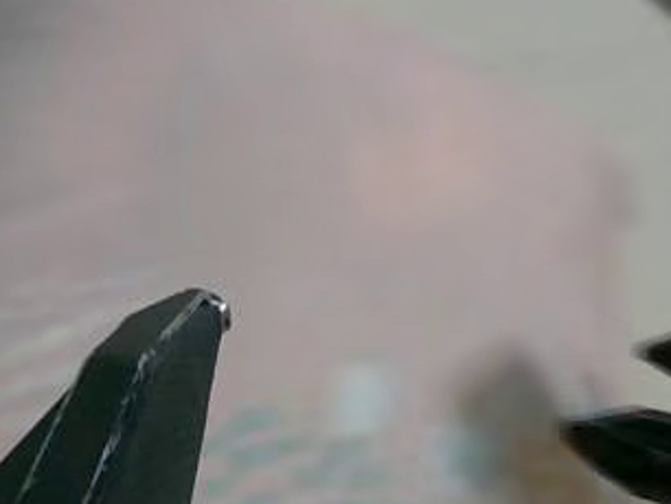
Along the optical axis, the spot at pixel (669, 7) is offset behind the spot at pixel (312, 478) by 61.0 centimeters.
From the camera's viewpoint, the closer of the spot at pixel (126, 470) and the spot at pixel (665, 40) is the spot at pixel (126, 470).
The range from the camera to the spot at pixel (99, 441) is 8.1 centimeters.
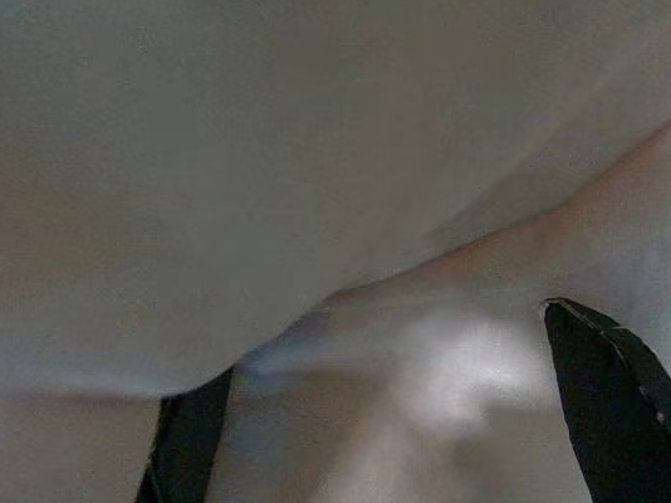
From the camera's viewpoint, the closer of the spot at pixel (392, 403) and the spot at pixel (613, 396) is the spot at pixel (613, 396).
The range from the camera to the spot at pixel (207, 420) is 7.9 centimeters.
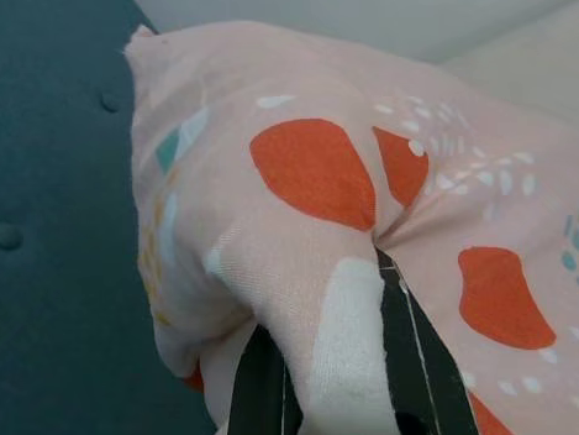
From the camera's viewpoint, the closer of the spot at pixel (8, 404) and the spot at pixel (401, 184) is the spot at pixel (401, 184).
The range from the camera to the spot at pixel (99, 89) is 52.5 centimeters.
